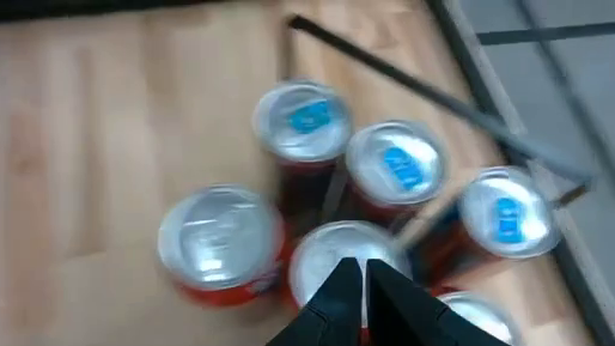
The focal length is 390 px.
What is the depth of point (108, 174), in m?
0.37
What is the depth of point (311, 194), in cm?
23.7
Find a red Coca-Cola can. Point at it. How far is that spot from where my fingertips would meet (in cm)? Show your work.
Where the fingertips would meet: pixel (370, 278), depth ≈ 10.9 cm
Red Coca-Cola can: pixel (396, 155), depth ≈ 20.5 cm
Ahead = object depth - fingertip depth = 20.5 - 10.9 = 9.6 cm
Right of the fingertips ≈ 2.3 cm
Down from the fingertips ≈ -4.9 cm
Straight-line distance = sqrt(ahead^2 + right^2 + down^2) = sqrt(9.6^2 + 2.3^2 + (-4.9)^2) = 11.0 cm
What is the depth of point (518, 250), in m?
0.20
